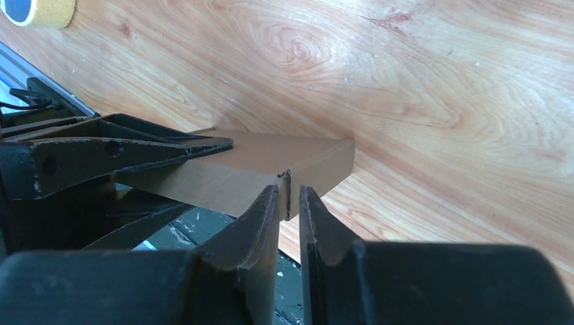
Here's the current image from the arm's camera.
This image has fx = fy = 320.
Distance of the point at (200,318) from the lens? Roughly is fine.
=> The camera's distance to the point at (200,318) comes out to 42 mm.
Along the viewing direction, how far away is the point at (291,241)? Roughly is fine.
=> From where the picture was taken, the point at (291,241) is about 278 mm away.
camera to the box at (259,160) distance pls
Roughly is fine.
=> The distance from the camera to the box at (259,160) is 179 mm.
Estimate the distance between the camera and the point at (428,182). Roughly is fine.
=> The z-distance from the camera to the point at (428,182) is 200 mm.
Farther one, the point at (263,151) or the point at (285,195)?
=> Of the point at (263,151) and the point at (285,195), the camera is farther from the point at (263,151).
